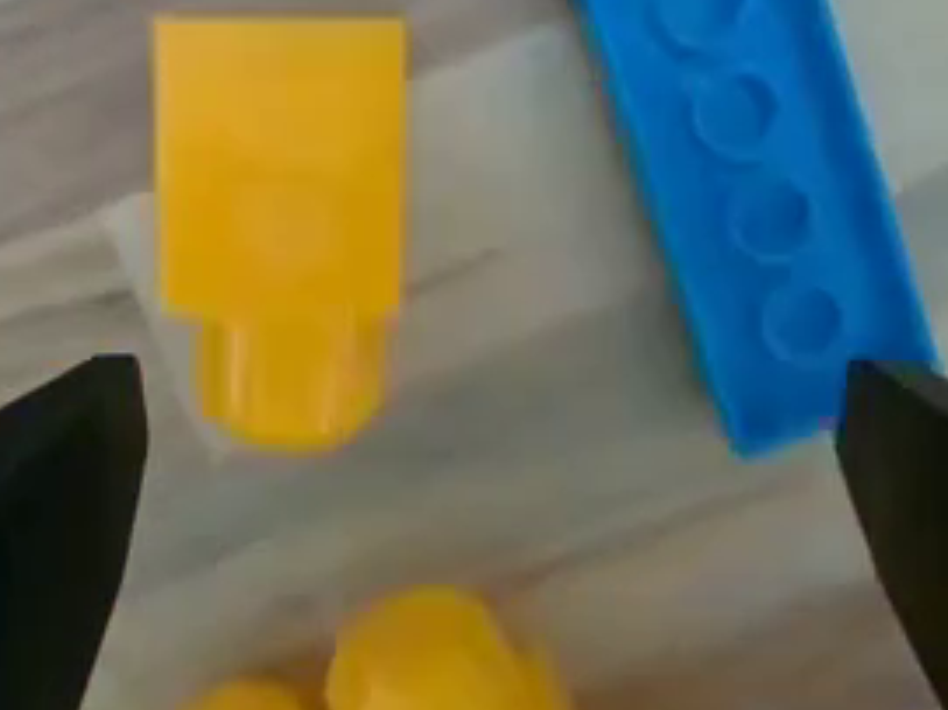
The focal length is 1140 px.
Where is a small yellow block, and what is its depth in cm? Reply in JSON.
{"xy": [278, 215], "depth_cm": 13.9}
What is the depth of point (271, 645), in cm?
18.2
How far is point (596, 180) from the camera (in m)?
0.173
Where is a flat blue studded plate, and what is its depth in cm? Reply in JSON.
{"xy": [729, 92], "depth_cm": 16.2}
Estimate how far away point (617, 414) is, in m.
0.178
